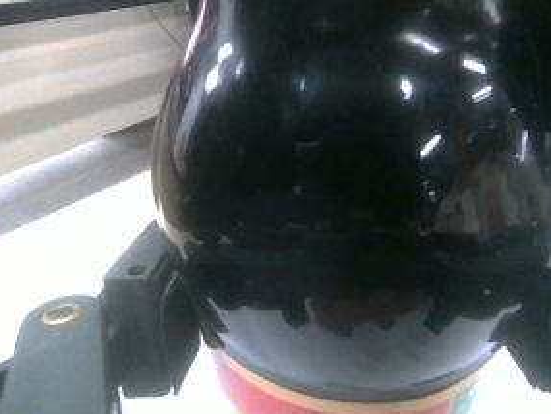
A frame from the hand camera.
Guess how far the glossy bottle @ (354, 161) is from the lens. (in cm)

5.0 cm

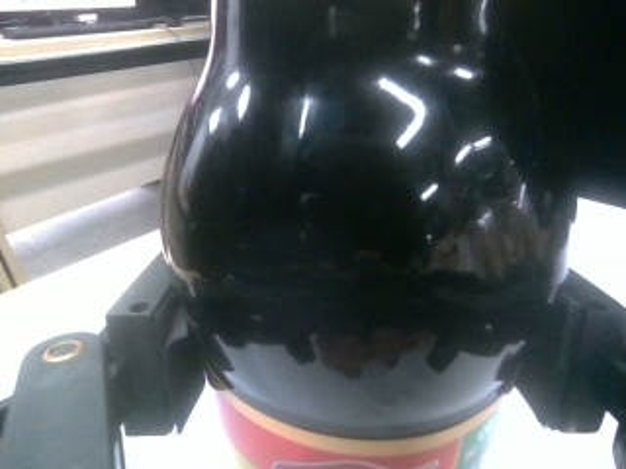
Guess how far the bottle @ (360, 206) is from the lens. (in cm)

5.2 cm

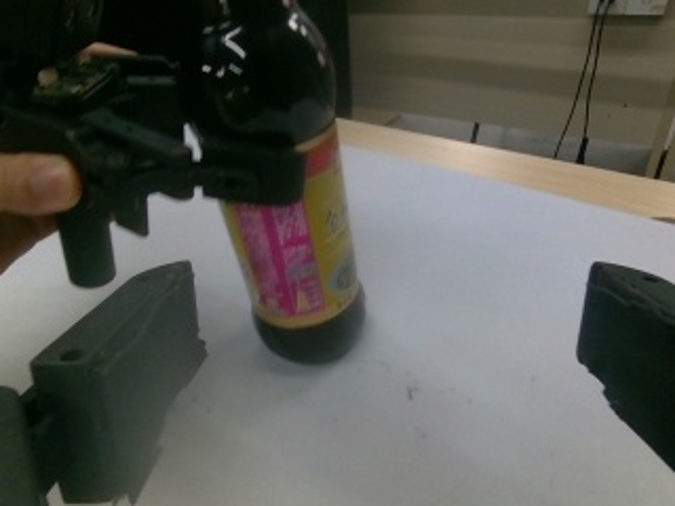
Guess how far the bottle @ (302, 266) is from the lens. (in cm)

21.1 cm

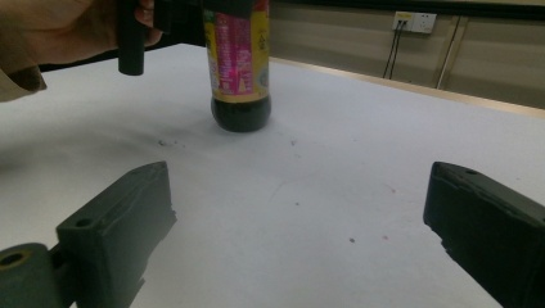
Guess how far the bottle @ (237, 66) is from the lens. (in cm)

25.3 cm

